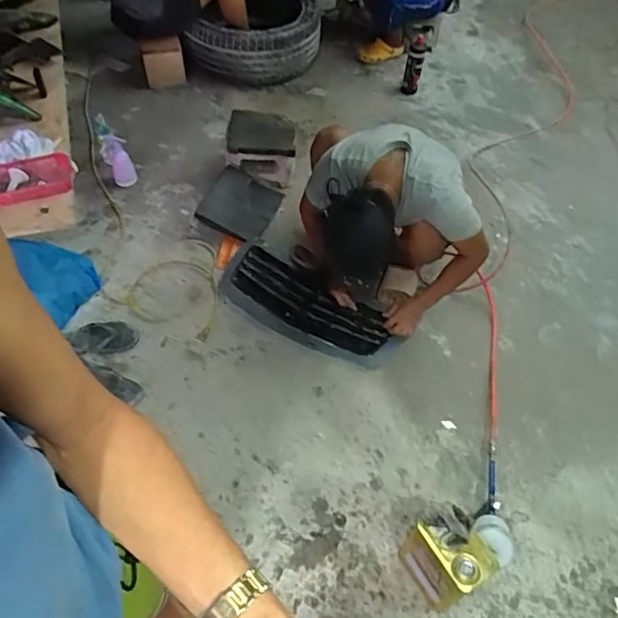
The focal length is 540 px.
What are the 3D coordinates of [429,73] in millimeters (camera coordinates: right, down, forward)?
(582, -1140, 2637)

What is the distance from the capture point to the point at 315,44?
8.355 ft

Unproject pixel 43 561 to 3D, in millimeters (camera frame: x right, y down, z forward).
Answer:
(-170, 162, 349)

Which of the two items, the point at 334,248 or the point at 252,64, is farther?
the point at 252,64

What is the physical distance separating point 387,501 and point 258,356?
563 mm

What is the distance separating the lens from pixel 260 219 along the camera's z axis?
191.8 centimetres

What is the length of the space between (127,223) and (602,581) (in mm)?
1786

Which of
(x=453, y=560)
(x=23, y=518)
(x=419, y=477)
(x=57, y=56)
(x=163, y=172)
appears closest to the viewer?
(x=23, y=518)

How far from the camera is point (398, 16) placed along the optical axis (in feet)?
7.719

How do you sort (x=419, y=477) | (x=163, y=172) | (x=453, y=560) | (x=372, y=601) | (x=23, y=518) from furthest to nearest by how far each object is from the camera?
(x=163, y=172), (x=419, y=477), (x=372, y=601), (x=453, y=560), (x=23, y=518)

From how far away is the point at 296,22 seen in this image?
2404 mm

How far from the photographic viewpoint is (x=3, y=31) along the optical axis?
6.056ft

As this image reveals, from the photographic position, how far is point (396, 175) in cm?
141.8

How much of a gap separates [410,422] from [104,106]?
1861 millimetres

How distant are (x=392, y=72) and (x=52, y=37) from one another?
1.465 metres

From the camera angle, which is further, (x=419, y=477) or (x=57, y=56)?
(x=57, y=56)

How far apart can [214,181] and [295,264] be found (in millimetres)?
510

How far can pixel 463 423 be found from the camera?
154.9cm

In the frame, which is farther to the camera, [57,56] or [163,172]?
[163,172]

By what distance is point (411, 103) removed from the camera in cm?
248.2

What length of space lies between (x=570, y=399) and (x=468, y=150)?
1.166 meters

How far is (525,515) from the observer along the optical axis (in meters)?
1.402

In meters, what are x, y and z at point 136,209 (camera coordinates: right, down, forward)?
(-0.634, -0.368, 2.002)
